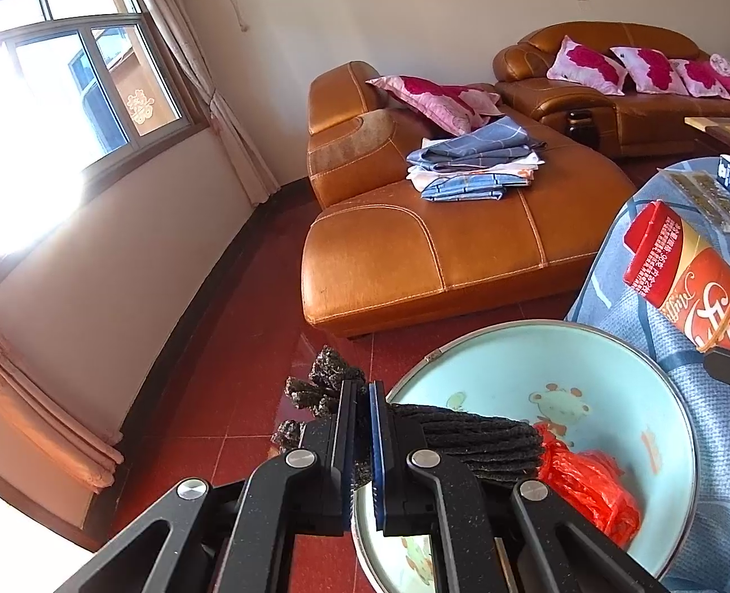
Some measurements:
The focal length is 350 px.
From the camera, how far is the orange leather sofa at (417, 251), in cm?
Answer:
In this image, the depth of the orange leather sofa at (417, 251) is roughly 83.2 cm.
What's the distance to the spot at pixel (577, 408) from the camera position, in cm?
Answer:
The camera sees the spot at pixel (577, 408) at a depth of 25.4 cm.
How far apart, point to point, are the spot at pixel (577, 408) and the orange leather sofa at (417, 251), in cm?
Answer:
The actual distance between the spot at pixel (577, 408) and the orange leather sofa at (417, 251) is close to 61.7 cm.
How far off is the crumpled red plastic bag at (592, 482) from whoever took this picture, in cm?
Answer:
The depth of the crumpled red plastic bag at (592, 482) is 18.1 cm.
Depth of the spot at pixel (179, 289) from the viewer, in cm?
Answer:
The estimated depth of the spot at pixel (179, 289) from the camera is 161.1 cm.
